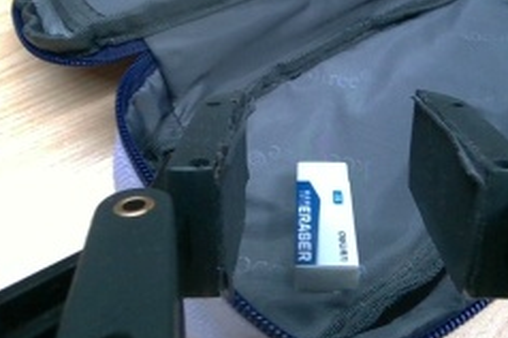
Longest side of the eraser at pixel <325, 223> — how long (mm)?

Roughly 39 mm.

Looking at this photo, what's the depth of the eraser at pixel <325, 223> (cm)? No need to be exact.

Roughly 14 cm.

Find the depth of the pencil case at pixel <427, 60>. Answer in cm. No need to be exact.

Roughly 21 cm.

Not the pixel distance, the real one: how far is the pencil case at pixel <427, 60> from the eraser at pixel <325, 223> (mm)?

Roughly 101 mm.

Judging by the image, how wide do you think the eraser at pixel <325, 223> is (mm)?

Roughly 17 mm.

